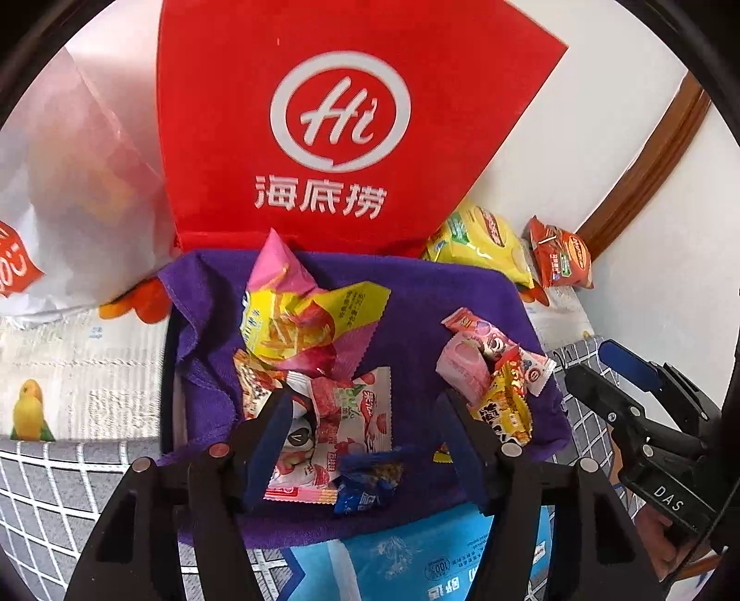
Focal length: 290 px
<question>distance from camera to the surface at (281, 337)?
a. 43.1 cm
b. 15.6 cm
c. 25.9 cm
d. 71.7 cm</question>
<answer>b</answer>
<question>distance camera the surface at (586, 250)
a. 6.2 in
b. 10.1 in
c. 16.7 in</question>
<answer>c</answer>
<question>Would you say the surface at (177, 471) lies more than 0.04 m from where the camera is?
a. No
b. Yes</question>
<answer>b</answer>
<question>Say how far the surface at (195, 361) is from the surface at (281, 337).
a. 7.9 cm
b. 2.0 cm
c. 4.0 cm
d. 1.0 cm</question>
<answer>a</answer>
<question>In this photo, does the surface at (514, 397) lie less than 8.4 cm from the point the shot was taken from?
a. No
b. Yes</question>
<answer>a</answer>
